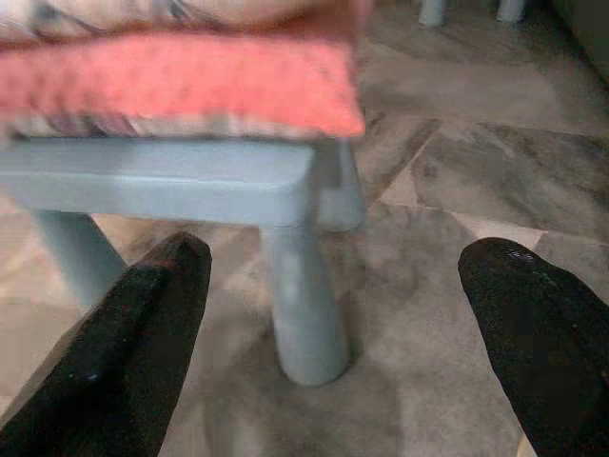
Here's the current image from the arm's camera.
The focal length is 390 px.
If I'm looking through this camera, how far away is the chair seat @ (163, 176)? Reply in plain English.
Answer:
30.1 centimeters or so.
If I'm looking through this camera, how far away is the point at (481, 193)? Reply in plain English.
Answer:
Maybe 72.0 centimeters.
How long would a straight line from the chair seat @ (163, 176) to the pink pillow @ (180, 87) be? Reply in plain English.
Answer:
The distance is about 7.0 centimeters.
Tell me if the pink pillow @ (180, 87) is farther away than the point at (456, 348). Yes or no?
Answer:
no
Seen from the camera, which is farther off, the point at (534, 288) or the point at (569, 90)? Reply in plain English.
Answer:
the point at (569, 90)
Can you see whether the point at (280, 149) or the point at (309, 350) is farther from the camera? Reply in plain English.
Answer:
The point at (309, 350) is further.
